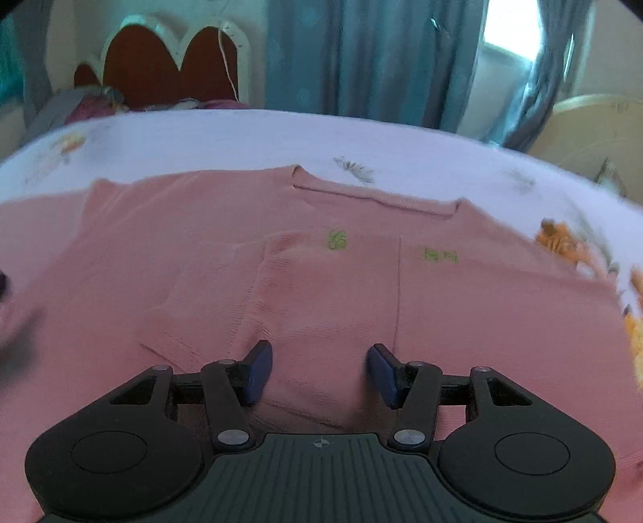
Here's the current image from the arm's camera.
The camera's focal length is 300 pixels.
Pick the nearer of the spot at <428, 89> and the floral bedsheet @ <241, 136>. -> The floral bedsheet @ <241, 136> is nearer the lens.
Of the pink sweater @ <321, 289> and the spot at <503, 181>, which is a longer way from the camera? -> The spot at <503, 181> is deeper.
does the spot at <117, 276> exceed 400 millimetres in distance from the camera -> Nope.
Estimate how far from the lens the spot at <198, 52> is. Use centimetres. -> Looks like 103.9 centimetres.
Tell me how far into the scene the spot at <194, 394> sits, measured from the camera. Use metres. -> The depth is 0.085 metres.
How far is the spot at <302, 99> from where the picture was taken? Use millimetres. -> The spot at <302, 99> sits about 1099 millimetres away.
